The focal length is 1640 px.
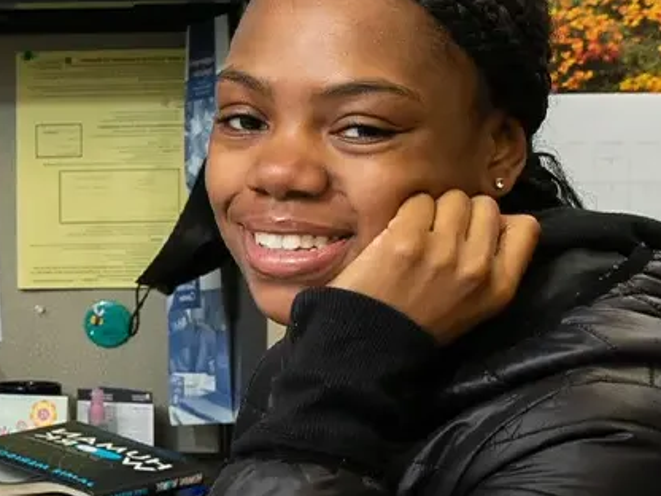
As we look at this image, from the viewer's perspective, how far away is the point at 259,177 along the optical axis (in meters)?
1.02

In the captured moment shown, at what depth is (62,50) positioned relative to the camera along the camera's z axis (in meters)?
2.12

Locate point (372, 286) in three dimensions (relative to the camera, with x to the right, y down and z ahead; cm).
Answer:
(2, 2, 97)

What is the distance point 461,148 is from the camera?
104 cm

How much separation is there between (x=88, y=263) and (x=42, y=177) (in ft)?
0.42

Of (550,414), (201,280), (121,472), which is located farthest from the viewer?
(201,280)

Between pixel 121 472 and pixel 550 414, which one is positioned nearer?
pixel 550 414

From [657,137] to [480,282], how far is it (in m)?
1.29

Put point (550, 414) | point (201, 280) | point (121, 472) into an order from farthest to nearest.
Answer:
point (201, 280), point (121, 472), point (550, 414)

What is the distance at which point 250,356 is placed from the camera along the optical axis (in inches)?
78.0

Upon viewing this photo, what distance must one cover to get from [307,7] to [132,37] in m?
1.15

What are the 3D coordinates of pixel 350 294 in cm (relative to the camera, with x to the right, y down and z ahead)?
(1, 3, 97)

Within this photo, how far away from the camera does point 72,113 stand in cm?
212

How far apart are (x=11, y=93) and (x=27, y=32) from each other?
0.27ft

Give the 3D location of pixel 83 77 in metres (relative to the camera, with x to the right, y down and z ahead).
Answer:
(-0.32, -0.22, 2.12)

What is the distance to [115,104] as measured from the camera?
83.6 inches

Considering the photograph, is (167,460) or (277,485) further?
(167,460)

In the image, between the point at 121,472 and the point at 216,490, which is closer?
the point at 216,490

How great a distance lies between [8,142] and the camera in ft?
6.96

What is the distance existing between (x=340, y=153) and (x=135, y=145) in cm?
114

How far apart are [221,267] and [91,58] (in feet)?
1.12

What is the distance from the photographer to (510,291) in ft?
3.31

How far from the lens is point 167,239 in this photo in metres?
2.05
